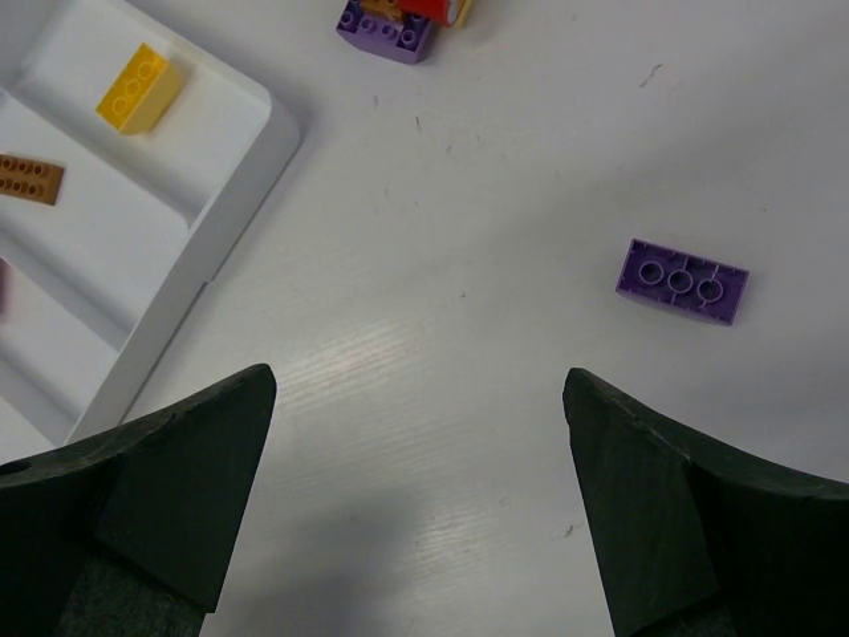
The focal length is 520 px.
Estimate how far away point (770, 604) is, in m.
0.06
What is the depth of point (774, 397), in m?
0.29
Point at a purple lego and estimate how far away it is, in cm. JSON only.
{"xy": [677, 279], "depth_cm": 29.4}
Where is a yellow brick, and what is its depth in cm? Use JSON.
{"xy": [149, 82], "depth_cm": 37.6}
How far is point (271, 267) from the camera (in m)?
0.37
